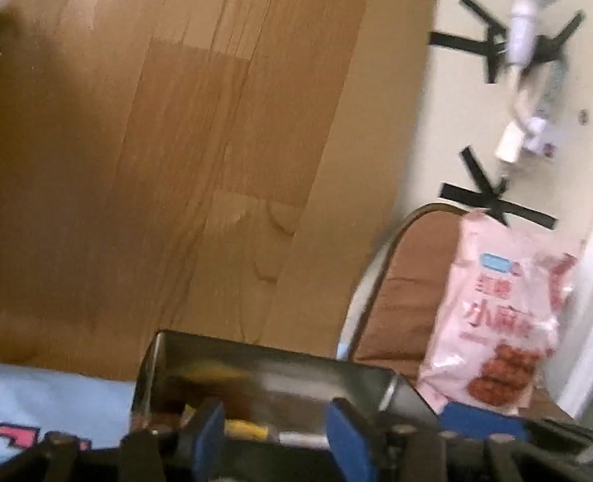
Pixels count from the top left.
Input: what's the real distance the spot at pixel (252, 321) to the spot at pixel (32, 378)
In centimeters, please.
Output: 23.2
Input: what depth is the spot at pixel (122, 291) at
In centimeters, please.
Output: 40.3
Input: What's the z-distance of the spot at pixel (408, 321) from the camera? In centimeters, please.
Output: 50.7
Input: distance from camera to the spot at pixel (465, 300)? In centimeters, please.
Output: 44.5
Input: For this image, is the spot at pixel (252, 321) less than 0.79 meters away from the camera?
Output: Yes
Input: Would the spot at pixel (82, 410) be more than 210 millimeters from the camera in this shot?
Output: Yes
